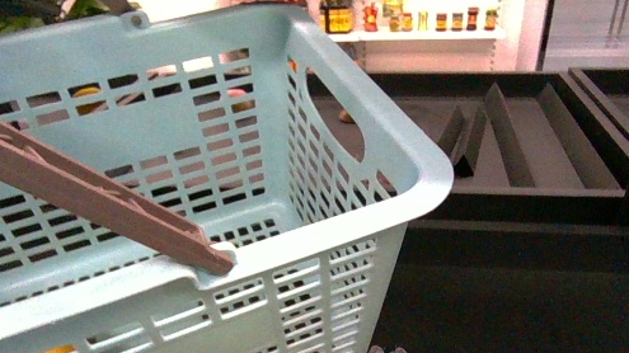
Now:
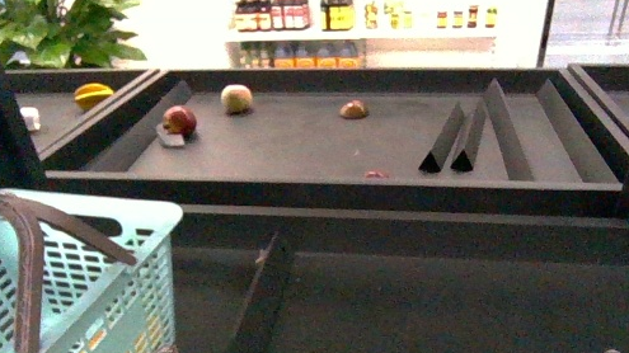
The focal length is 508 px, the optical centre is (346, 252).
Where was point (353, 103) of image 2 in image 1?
hidden
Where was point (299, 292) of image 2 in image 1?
hidden
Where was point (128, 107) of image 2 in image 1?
hidden
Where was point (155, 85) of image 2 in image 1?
hidden
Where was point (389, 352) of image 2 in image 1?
out of view
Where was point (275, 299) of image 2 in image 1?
hidden
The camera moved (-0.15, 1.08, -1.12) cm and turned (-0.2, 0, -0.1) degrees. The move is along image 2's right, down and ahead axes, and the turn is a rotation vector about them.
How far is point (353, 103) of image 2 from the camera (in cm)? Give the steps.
In image 1: hidden, so can't triangulate
Depth ≈ 139.6 cm
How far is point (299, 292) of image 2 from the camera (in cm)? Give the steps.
In image 1: hidden, so can't triangulate
Depth ≈ 78.1 cm
